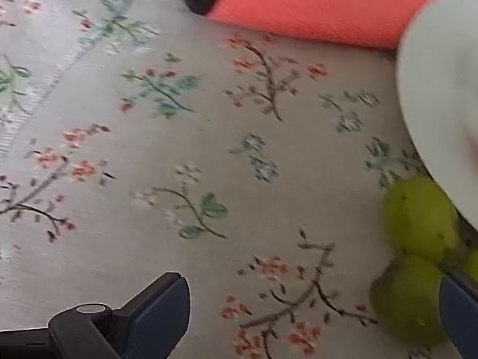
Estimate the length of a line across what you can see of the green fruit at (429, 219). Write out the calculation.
Real size ~ 2.8 cm
Endpoints: (385, 221), (457, 218)
Size in pixels = sqrt((457 - 385)**2 + (221 - 218)**2) = 72 px
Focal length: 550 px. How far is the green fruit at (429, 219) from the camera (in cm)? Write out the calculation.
Depth = focal length * real size / size in pixels = 550 * 2.8 / 72 = 21.4 cm
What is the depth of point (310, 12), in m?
0.271
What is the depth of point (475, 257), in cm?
19.7
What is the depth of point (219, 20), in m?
0.286
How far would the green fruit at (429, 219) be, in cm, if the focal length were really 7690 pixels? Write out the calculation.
Depth = focal length * real size / size in pixels = 7690 * 2.8 / 72 = 299.1 cm
